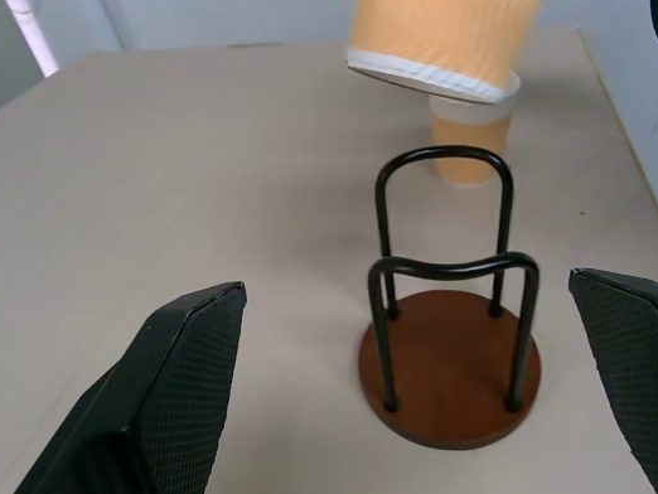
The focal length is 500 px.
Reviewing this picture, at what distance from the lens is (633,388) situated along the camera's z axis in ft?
0.263

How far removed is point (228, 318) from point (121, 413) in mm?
34

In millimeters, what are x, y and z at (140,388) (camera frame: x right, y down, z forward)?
(-24, 18, 65)

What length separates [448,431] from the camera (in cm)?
24.5

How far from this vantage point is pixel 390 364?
0.241m

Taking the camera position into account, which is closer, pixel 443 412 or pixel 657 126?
pixel 443 412

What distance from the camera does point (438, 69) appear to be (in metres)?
0.180

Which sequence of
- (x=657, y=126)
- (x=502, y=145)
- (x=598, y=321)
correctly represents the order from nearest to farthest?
1. (x=598, y=321)
2. (x=502, y=145)
3. (x=657, y=126)

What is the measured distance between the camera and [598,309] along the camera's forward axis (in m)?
0.092

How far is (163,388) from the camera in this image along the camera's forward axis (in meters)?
0.067

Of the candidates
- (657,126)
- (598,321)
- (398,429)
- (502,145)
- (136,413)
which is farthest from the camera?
(657,126)

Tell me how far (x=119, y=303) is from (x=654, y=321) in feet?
1.141

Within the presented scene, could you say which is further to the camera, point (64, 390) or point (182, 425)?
point (64, 390)

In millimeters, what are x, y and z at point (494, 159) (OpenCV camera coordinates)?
(82, -44, 242)

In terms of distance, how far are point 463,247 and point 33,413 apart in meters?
0.287

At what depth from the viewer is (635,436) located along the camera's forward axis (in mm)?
80

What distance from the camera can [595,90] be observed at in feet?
1.525

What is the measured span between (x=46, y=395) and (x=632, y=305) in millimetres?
329

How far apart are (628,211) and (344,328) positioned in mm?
224

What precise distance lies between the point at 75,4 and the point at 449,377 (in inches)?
36.69

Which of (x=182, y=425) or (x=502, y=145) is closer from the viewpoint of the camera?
(x=182, y=425)

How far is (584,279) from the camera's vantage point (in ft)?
0.317

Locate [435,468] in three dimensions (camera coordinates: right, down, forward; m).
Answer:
(0.052, 0.107, 0.240)
